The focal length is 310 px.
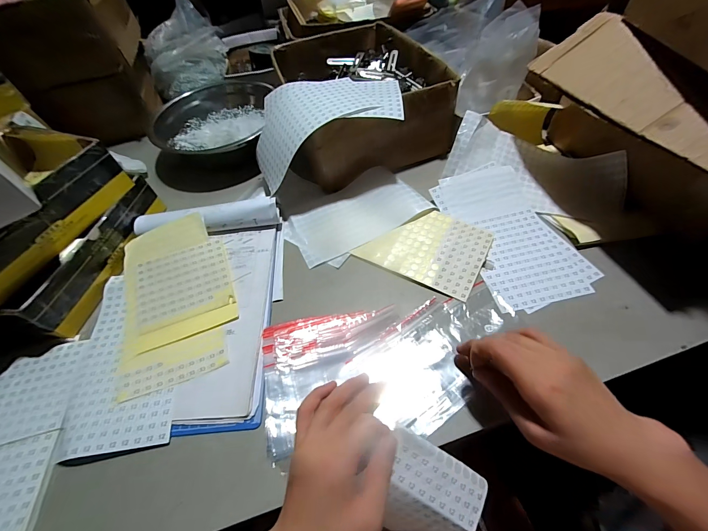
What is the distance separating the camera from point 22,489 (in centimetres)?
29.8

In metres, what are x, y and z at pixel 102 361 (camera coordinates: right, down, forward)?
(-0.302, 0.116, 0.368)

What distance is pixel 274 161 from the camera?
47.4cm

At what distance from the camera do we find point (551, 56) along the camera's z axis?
1.382 ft

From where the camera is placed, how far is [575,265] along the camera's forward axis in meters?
0.41

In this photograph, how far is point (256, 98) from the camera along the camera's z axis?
60.6cm

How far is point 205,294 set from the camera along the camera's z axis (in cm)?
41.2

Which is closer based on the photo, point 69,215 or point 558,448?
point 558,448

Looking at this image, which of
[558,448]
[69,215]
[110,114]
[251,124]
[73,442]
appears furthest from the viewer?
[110,114]

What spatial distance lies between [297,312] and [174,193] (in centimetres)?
33.5

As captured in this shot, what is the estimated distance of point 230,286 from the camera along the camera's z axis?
419 millimetres

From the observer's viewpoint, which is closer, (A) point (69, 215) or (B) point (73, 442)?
(B) point (73, 442)

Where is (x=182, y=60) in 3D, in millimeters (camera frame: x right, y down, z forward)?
(-382, -456, 681)

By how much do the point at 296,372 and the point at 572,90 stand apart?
0.49 m

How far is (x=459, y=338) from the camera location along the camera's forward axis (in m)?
0.36

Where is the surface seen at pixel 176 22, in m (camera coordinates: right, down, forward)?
(-0.400, -0.548, 0.692)

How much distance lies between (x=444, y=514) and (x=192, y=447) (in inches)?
10.18

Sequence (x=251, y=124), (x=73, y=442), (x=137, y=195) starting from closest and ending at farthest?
(x=73, y=442) < (x=137, y=195) < (x=251, y=124)

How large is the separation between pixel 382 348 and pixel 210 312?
0.750 feet

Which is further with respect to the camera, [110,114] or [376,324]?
[110,114]

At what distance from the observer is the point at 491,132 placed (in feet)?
1.64

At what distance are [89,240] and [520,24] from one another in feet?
2.24

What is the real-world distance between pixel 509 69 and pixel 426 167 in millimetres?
189
